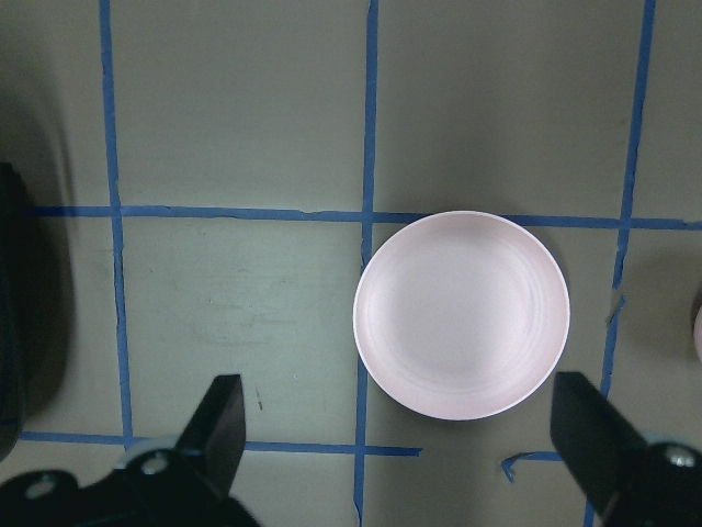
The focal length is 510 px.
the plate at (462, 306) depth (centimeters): 49.2
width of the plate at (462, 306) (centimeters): 19.8
